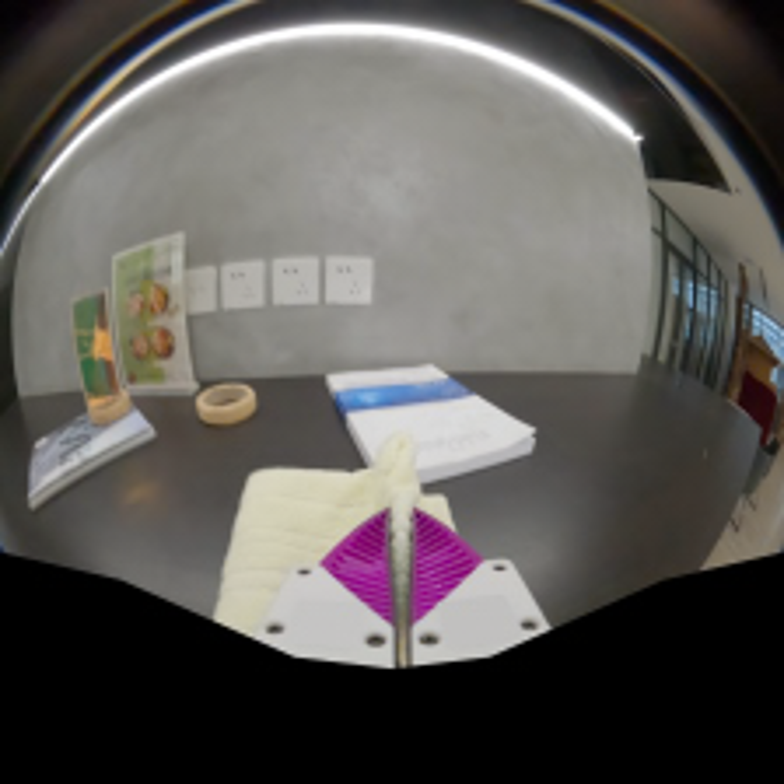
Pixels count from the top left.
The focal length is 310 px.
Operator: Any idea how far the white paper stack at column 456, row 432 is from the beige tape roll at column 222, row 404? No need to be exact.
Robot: 0.37 meters
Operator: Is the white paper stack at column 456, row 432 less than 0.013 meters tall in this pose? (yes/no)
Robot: no
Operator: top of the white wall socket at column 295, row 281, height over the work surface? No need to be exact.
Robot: 0.23 meters
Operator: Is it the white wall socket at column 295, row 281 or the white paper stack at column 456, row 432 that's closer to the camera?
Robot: the white paper stack
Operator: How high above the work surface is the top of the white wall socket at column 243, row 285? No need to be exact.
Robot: 0.23 meters
